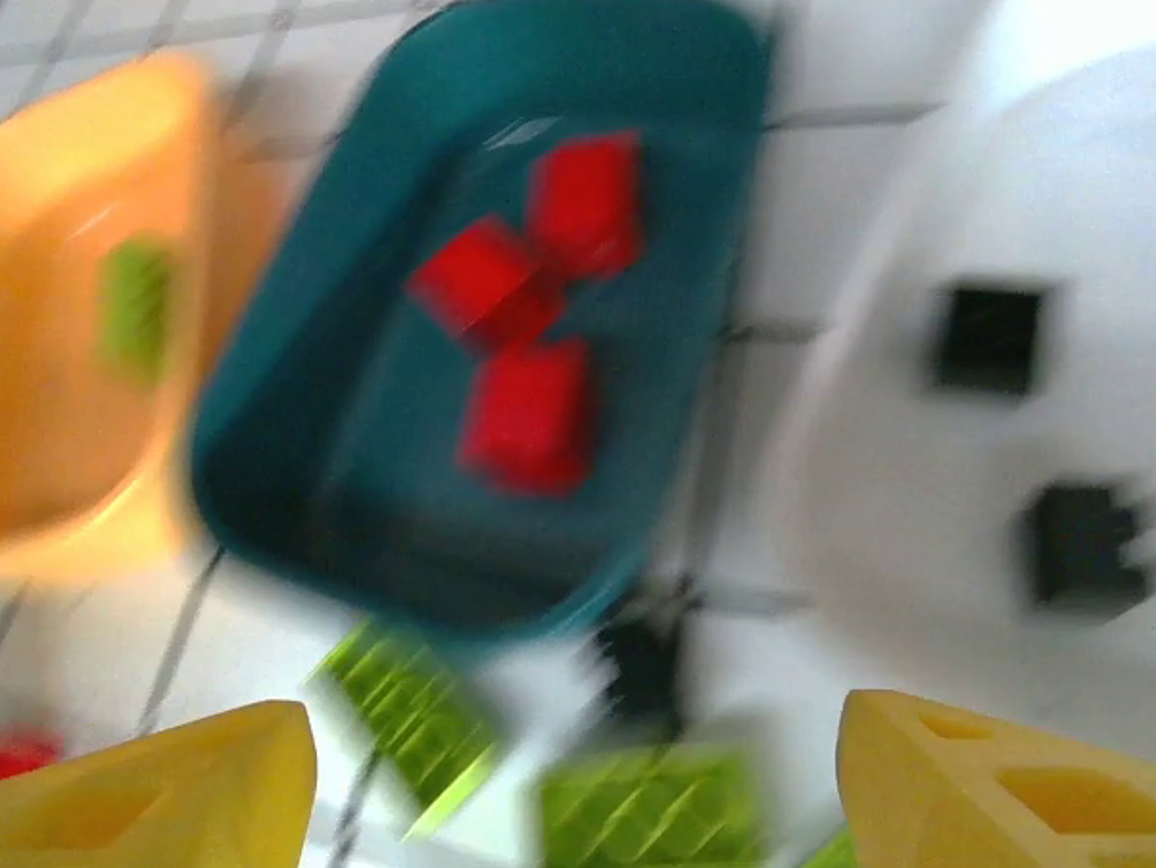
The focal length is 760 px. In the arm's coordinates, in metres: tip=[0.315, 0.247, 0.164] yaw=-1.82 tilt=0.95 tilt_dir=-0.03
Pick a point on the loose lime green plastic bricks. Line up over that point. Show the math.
Loose lime green plastic bricks: at (642, 826)
Spot straight below the gripper: (717, 784)
Error right in the image: about -0.022 m
Error up in the image: about -0.011 m
Image right, in the arm's axes = (cos(yaw), sin(yaw)) = (cos(-1.82), sin(-1.82)) = (-0.247, -0.969)
Image up, in the arm's axes = (-sin(yaw), cos(yaw)) = (0.969, -0.247)
Move = error right * image right + error up * image up = -0.022 * (-0.247, -0.969) + (-0.011) * (0.969, -0.247) = (-0.005, 0.024) m
Goal = tip + move = (0.315, 0.247) + (-0.005, 0.024) = (0.310, 0.271) m
Distance to move = sqrt((-0.005)^2 + 0.024^2) = 0.025 m
Lined up before the move (within 0.02 m)? 0.025 >= 0.02, so no
